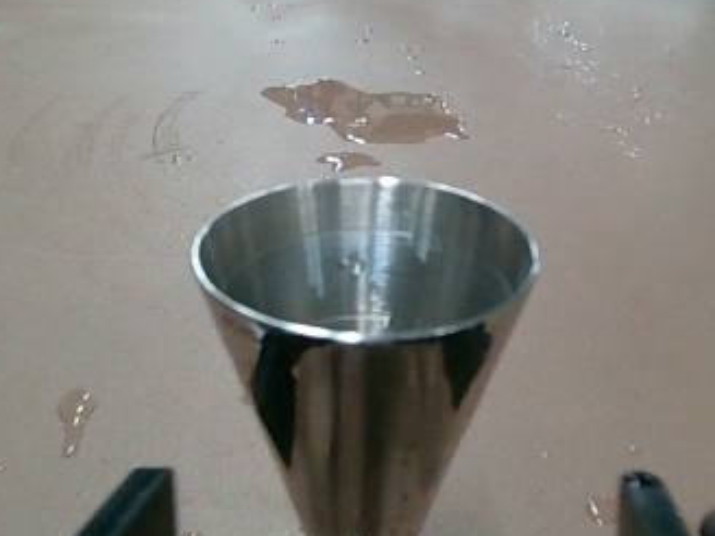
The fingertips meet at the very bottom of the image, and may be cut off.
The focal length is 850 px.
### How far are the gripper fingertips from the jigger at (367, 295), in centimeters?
Around 5.4 cm to the jigger at (367, 295).

